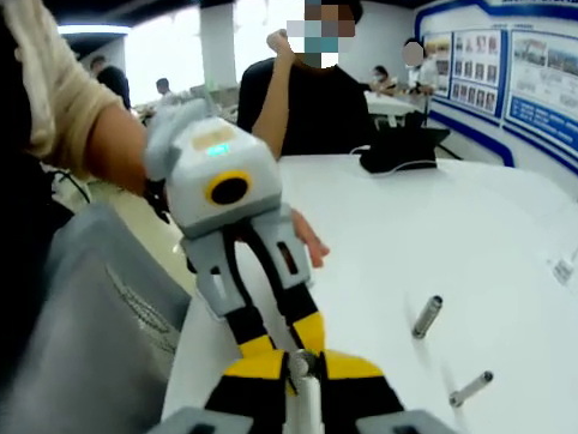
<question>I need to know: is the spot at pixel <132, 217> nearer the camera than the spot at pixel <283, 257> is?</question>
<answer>no</answer>
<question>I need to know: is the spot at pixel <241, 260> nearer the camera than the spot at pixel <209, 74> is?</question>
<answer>yes</answer>
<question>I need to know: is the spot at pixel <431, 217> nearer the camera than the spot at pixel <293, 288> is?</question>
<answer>no</answer>
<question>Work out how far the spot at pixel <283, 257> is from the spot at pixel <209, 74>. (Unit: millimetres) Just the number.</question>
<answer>4914</answer>
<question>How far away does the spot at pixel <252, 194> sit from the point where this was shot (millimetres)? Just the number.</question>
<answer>156</answer>
